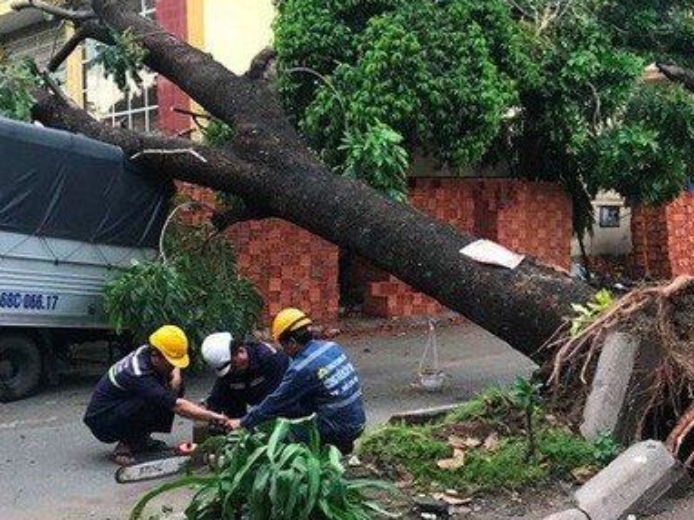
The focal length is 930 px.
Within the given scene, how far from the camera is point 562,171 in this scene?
51.7ft

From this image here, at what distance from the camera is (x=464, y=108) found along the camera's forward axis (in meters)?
12.3

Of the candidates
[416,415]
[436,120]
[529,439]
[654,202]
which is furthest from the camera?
[654,202]

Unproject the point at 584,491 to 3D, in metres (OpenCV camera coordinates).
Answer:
(1.27, 1.24, 4.92)

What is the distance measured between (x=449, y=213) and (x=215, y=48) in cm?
488

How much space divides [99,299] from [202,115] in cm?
300

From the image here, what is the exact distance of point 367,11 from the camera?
1246cm

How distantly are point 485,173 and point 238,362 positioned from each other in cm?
1012

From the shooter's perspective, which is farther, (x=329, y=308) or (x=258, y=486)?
(x=329, y=308)

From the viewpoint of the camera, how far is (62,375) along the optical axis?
35.7ft

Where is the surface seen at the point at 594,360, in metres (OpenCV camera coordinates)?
(1.65, 0.67, 6.07)

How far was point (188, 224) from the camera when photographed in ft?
36.9

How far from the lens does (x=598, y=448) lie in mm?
5459

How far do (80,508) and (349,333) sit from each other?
25.7ft

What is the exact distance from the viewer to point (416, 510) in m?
4.67

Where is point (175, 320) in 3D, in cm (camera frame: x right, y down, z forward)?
(-176, 62, 965)

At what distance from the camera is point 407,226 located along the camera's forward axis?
8.33m

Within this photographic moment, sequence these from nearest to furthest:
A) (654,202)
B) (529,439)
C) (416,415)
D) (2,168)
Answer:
(529,439), (416,415), (2,168), (654,202)

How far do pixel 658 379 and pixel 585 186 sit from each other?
10.7 m

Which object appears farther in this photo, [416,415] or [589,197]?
[589,197]

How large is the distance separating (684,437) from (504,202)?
397 inches

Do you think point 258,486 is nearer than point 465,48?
Yes

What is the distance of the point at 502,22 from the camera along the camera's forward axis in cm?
1304
